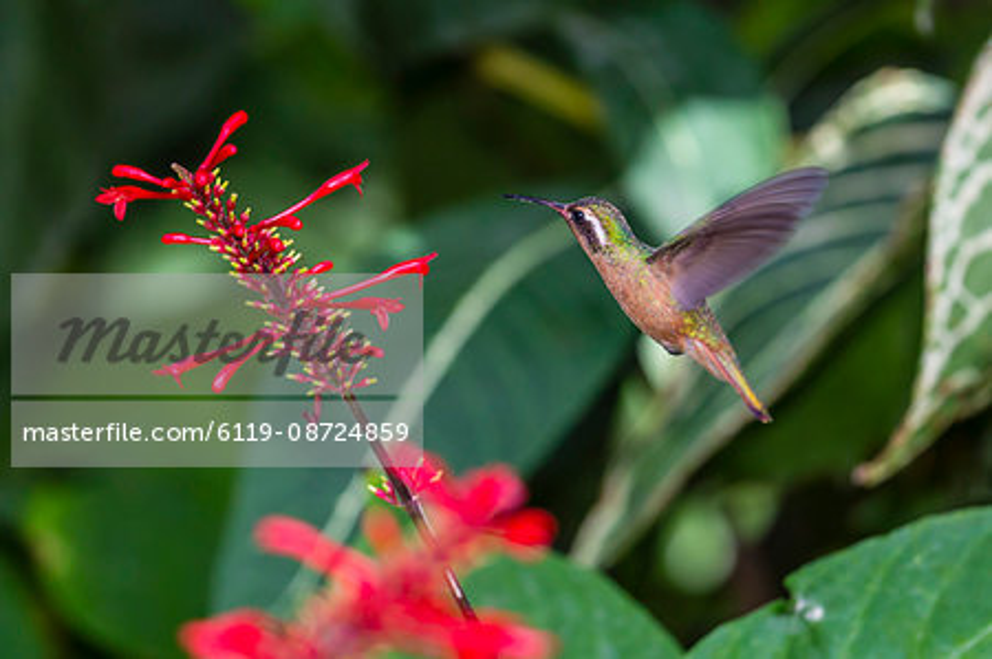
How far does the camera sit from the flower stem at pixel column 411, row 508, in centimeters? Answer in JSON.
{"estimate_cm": 45.1}
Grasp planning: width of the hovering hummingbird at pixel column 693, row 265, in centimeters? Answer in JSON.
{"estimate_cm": 6.1}
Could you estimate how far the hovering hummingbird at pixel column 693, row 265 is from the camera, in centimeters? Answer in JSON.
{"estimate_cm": 55.4}
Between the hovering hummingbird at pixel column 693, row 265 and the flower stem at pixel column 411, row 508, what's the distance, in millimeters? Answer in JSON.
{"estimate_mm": 138}
